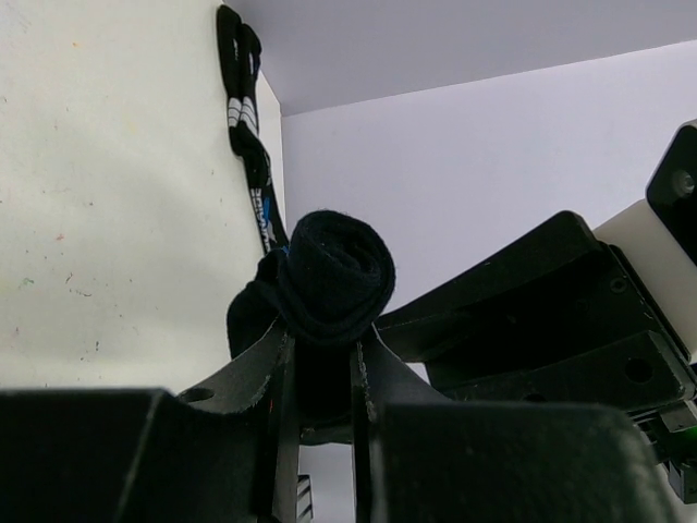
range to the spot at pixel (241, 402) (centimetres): 6.9
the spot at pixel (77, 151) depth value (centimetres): 30.4
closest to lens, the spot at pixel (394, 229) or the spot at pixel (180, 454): spot at pixel (180, 454)
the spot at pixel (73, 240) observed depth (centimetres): 29.0
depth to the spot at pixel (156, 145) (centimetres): 40.6
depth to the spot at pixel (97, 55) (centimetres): 33.8
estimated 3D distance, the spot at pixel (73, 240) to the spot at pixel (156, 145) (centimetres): 15.1
